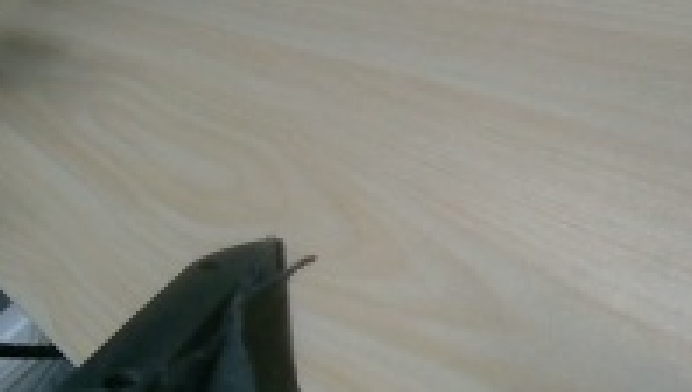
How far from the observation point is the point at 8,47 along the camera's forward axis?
1.242ft

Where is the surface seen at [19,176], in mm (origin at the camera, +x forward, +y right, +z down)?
(302, -116, -6)

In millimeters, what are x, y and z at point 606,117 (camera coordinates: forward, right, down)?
(162, 58, -18)

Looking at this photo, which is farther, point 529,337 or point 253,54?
point 253,54

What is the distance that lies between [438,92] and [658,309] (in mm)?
87

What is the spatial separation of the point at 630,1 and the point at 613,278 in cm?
7.4

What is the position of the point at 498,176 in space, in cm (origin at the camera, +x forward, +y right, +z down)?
(17.1, 3.5, -0.4)

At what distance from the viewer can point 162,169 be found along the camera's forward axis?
25.0cm

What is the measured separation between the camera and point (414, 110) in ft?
0.651

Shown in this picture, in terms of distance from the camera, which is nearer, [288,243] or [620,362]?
[620,362]

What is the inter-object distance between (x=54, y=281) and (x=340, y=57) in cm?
11.2

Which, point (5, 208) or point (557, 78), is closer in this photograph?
point (557, 78)

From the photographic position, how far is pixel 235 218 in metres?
0.216

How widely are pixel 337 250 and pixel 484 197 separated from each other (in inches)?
1.56

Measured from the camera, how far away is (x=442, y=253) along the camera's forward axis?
16.8 centimetres

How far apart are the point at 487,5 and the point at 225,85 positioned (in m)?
0.093

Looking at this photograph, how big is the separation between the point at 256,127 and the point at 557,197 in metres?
0.105

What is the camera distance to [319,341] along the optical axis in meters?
0.175

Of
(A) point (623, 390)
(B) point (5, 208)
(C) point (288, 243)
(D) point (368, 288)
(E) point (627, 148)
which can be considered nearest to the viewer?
(A) point (623, 390)

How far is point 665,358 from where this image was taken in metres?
0.126

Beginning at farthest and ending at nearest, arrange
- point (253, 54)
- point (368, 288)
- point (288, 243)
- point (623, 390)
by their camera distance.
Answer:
point (253, 54), point (288, 243), point (368, 288), point (623, 390)

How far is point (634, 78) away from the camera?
0.535 ft

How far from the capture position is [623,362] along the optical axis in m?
0.130
